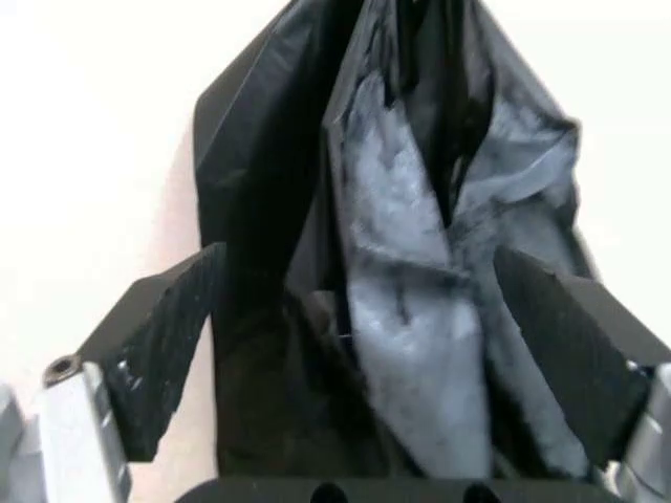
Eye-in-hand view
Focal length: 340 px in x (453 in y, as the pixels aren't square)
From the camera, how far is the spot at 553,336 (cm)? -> around 9.8 centimeters
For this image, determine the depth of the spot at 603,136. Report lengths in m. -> around 0.350 meters
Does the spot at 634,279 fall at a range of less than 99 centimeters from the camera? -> yes
